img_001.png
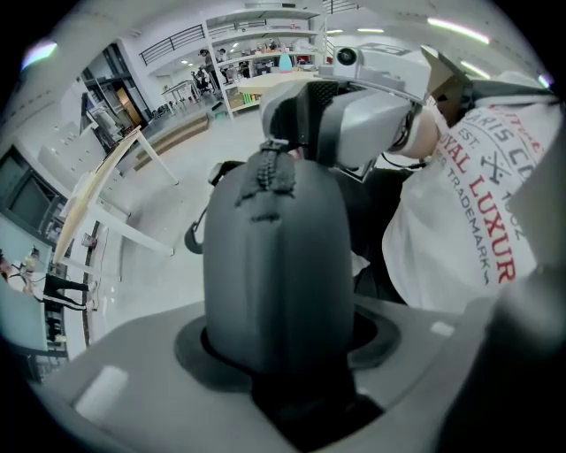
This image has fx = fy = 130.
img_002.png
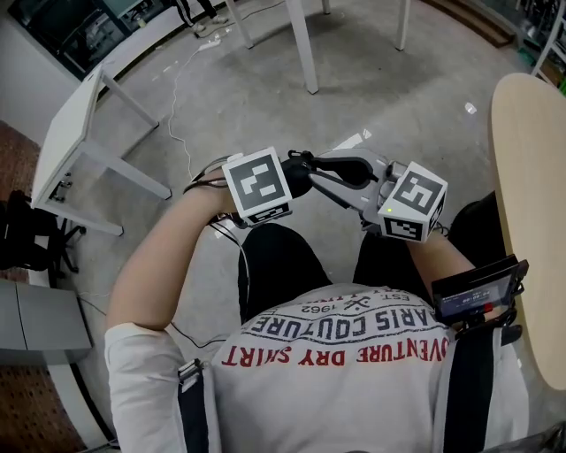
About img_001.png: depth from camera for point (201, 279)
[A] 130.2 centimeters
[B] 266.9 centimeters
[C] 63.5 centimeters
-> C
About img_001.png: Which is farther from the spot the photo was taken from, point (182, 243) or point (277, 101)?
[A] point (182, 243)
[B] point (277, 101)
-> A
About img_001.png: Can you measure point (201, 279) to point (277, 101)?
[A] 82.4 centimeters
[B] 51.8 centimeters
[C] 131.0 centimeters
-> A
